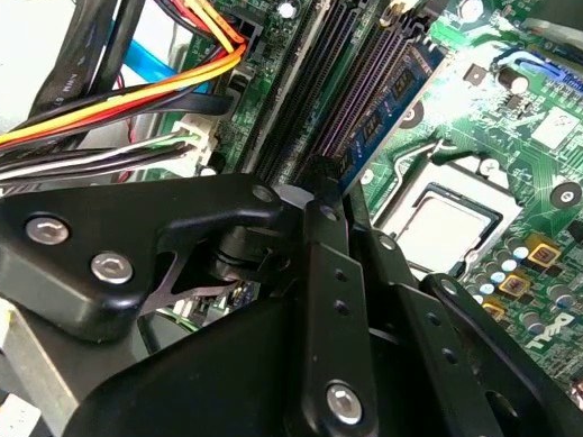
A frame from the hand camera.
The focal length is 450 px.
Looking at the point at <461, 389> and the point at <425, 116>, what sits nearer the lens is the point at <461, 389>.
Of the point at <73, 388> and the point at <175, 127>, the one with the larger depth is the point at <175, 127>.
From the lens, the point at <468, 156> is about 16.7 centimetres away.
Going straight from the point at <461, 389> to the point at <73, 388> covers 6.3 centimetres.
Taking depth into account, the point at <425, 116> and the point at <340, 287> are 9.4 centimetres apart.
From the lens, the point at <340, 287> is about 9.4 centimetres away.
